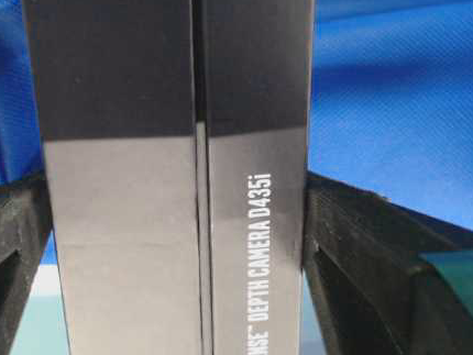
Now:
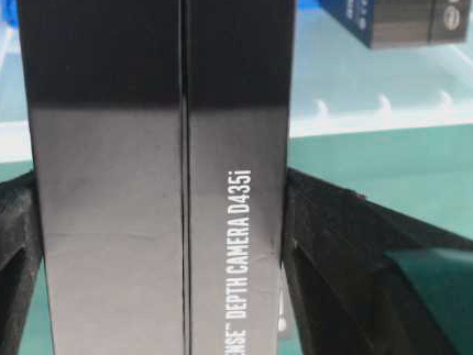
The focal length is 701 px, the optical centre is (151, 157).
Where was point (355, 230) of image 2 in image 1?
on the gripper
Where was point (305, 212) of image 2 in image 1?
on the gripper
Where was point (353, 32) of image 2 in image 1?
out of view
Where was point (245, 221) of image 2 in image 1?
moved
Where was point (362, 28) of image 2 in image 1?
out of view
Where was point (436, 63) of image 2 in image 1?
out of view
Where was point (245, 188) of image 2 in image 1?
moved
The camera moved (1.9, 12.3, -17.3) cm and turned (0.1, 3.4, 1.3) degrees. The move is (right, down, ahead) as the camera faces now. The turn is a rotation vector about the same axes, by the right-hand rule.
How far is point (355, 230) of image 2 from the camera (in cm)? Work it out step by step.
Same point in image 1: it moves with the camera, so can't triangulate
Depth ≈ 11.6 cm
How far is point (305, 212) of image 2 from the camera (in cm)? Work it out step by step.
Same point in image 1: it moves with the camera, so can't triangulate
Depth ≈ 13.6 cm
